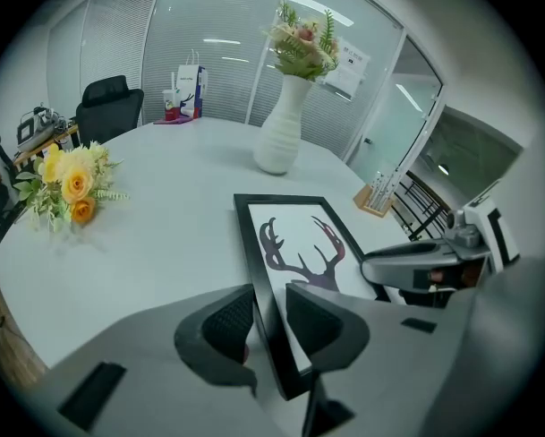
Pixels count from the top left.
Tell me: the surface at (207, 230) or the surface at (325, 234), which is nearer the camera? It looks like the surface at (207, 230) is nearer.
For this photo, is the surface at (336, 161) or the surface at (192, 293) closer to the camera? The surface at (192, 293), it seems.
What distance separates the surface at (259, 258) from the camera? The camera is 13.6cm from the surface at (259, 258).
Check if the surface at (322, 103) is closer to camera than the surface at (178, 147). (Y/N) N.
